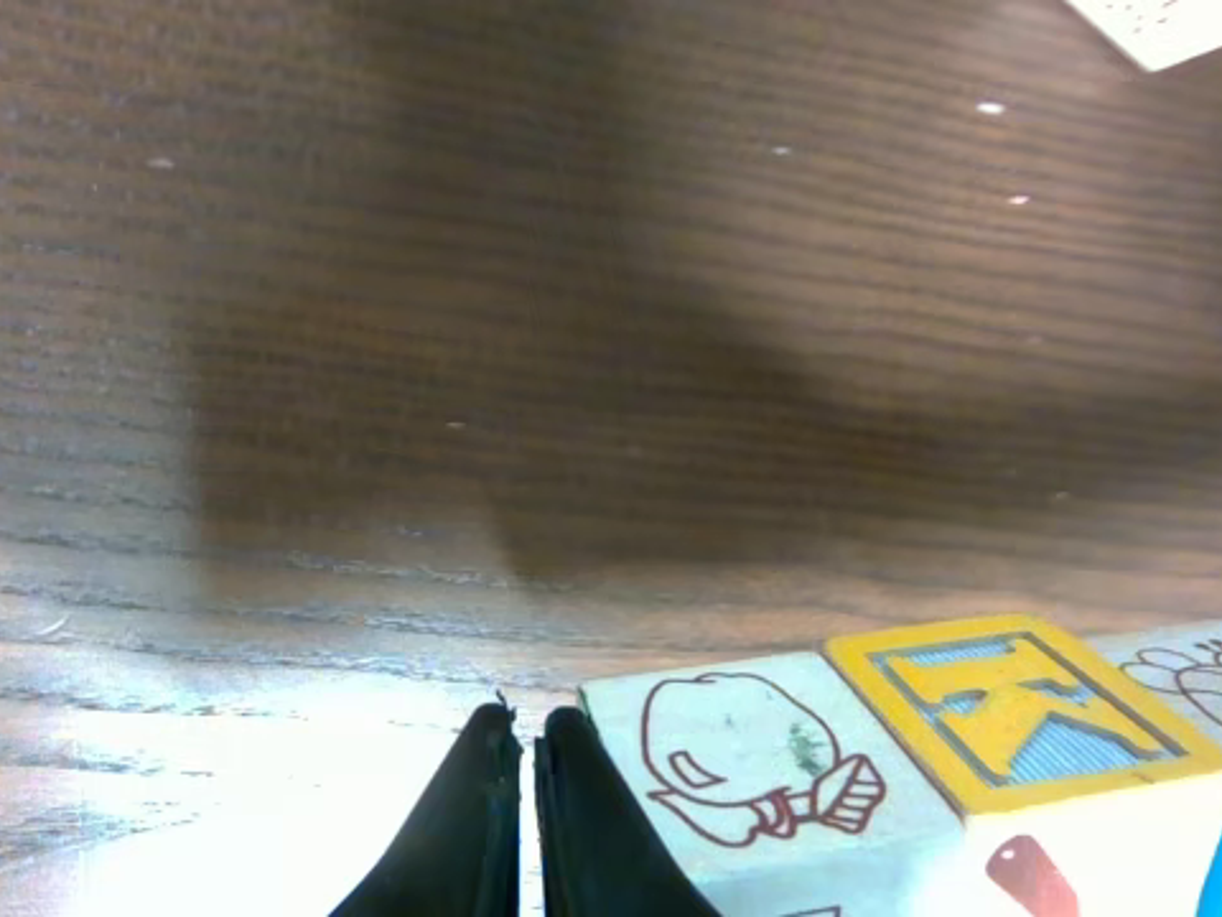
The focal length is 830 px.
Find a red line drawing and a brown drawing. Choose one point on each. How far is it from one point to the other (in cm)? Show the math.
Red line drawing: pixel (1022, 869), depth ≈ 7.9 cm
Brown drawing: pixel (744, 798), depth ≈ 7.8 cm
Difference across the image ≈ 2.8 cm
Depth difference = 7.9 - 7.8 = 0.1 cm
Total distance = √(difference across the image² + depth difference²) = √(2.8² + 0.1²) = 2.8 cm
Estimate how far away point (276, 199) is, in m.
0.13
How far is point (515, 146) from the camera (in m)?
0.13
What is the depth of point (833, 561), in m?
0.15
